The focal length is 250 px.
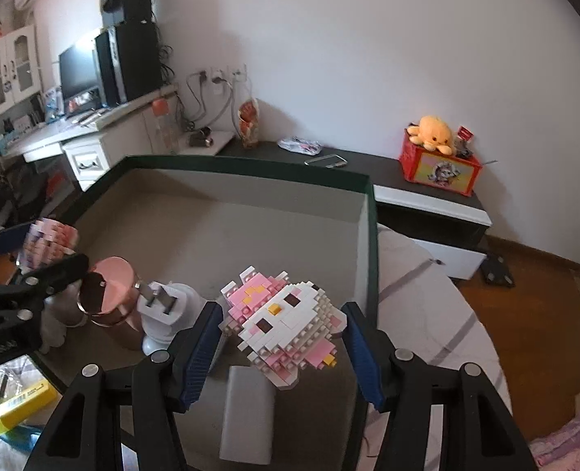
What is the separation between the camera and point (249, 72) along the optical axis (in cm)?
92.3

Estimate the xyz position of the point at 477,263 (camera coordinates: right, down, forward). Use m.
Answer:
(0.832, 0.114, 0.881)

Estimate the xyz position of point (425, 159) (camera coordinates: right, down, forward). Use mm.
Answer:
(517, -292, 832)

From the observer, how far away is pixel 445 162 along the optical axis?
812 mm

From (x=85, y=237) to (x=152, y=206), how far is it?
0.282ft

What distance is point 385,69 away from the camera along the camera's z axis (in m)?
0.807

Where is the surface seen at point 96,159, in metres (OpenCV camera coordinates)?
(-0.721, -0.298, 0.711)

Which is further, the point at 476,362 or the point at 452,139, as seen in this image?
the point at 452,139

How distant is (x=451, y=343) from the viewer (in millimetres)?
148

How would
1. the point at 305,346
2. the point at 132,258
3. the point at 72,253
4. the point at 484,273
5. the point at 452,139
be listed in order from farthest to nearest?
the point at 484,273, the point at 452,139, the point at 132,258, the point at 72,253, the point at 305,346

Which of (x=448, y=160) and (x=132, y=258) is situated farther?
(x=448, y=160)

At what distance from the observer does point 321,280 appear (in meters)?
0.192

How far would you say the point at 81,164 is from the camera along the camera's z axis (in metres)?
0.740

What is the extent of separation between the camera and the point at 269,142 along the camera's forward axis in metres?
1.108

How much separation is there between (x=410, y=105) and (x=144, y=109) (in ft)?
3.677

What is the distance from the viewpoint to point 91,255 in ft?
0.643

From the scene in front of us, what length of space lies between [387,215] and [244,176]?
0.752 metres

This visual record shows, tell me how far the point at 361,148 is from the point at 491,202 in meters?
0.809

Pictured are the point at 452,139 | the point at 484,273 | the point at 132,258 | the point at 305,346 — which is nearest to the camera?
the point at 305,346

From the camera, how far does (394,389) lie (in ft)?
0.203

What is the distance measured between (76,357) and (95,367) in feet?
0.426

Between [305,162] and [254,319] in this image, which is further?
[305,162]

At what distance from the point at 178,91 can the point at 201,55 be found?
0.731 ft
